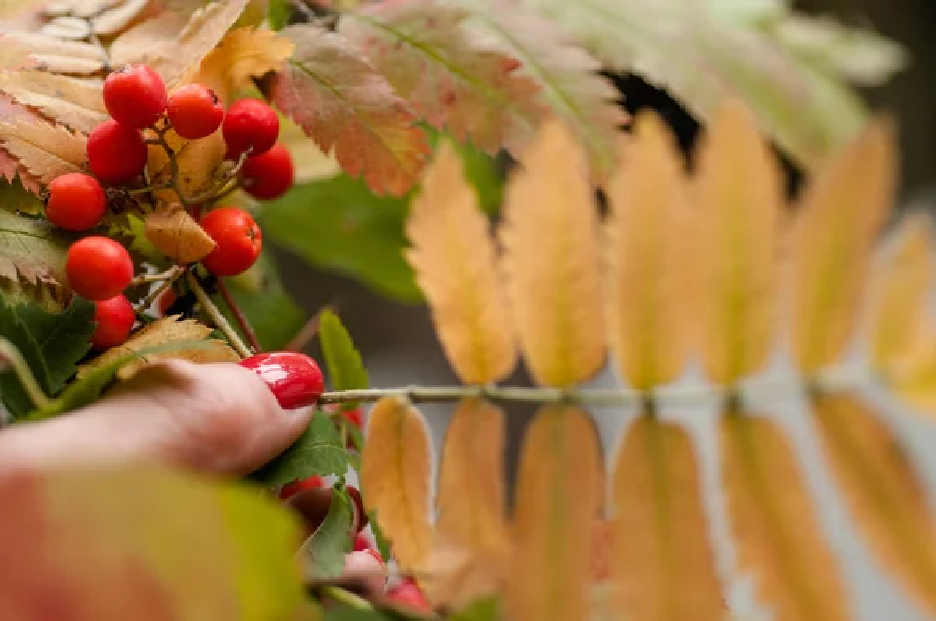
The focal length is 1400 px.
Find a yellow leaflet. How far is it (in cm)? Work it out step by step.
Pixel: (737, 245)
Opposite edges: (730, 383), (737, 102)
Span in the image = √((737 − 730)² + (383 − 102)²) = 281 px
Real span ≈ 3.8 cm
Distance from the camera = focal length × real span ÷ span in the image = 1400 × 3.8 ÷ 281 = 18.9 cm
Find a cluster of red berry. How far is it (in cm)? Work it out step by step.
Pixel: (127, 166)
Opposite edges: (70, 284), (239, 100)
Span in the image = √((239 − 70)² + (284 − 100)²) = 250 px
Real span ≈ 4.1 cm
Distance from the camera = focal length × real span ÷ span in the image = 1400 × 4.1 ÷ 250 = 23.0 cm
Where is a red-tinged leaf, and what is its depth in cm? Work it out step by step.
Pixel: (350, 110)
Opposite edges: (281, 31), (414, 183)
Span in the image = √((414 − 281)² + (183 − 31)²) = 202 px
Real span ≈ 3.6 cm
Distance from the camera = focal length × real span ÷ span in the image = 1400 × 3.6 ÷ 202 = 25.0 cm
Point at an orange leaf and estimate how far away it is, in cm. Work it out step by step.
Pixel: (459, 273)
Opposite edges: (440, 149), (487, 379)
Span in the image = √((487 − 440)² + (379 − 149)²) = 235 px
Real span ≈ 3.4 cm
Distance from the camera = focal length × real span ÷ span in the image = 1400 × 3.4 ÷ 235 = 20.3 cm
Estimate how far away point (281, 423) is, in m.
0.21
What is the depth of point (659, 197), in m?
0.19
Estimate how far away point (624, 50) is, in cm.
30.1
